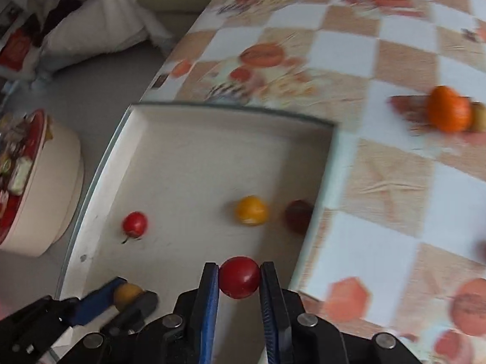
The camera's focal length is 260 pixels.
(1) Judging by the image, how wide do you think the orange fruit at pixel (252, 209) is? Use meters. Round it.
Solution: 0.02
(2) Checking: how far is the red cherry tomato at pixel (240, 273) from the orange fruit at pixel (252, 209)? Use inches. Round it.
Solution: 3
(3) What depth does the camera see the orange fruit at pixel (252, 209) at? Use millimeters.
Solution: 177
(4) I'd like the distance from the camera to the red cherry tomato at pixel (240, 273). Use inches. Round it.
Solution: 5
